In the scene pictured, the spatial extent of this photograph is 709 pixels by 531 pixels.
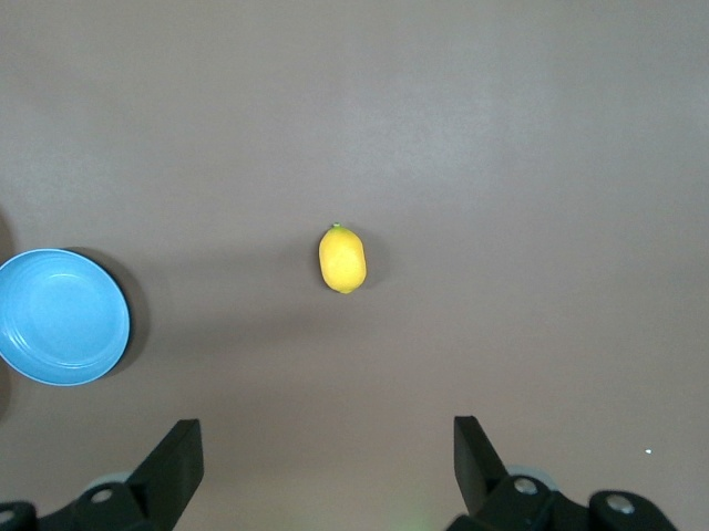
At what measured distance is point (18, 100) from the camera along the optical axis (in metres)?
0.561

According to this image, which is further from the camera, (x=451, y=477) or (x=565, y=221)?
(x=451, y=477)

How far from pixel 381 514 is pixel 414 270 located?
15.67 inches

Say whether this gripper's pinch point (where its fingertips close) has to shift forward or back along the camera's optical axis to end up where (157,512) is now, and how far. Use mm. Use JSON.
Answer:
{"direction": "back", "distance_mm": 48}

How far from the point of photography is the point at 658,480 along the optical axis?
26.17 inches

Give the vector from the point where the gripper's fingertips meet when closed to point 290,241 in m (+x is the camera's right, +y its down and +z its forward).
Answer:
(-0.081, -0.095, 0.432)

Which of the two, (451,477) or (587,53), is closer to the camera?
(587,53)

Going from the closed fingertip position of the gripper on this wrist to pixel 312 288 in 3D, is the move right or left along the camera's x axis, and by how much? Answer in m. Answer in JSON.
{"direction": "left", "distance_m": 0.052}

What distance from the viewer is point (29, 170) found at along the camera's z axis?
0.577 metres

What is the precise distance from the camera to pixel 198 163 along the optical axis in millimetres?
576

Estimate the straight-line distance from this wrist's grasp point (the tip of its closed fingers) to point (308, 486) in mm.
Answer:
579

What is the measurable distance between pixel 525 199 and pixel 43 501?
0.862m

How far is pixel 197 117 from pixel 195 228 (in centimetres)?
14.8

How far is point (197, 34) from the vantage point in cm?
54.6

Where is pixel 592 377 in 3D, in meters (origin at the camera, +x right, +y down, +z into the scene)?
(0.349, 0.165, 0.632)

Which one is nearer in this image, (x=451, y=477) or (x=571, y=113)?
(x=571, y=113)

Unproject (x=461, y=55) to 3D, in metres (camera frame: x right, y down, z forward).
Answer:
(0.135, -0.274, 0.551)

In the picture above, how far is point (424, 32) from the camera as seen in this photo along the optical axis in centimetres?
54.6

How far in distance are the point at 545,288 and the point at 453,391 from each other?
0.658ft

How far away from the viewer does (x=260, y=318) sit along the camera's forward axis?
0.615 metres

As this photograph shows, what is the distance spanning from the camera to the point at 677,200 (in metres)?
0.585

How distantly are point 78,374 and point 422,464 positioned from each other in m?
0.526

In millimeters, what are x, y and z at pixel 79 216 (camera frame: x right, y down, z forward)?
(-385, -71, 588)

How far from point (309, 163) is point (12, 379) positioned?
1.795 ft

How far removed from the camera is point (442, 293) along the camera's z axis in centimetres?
60.9
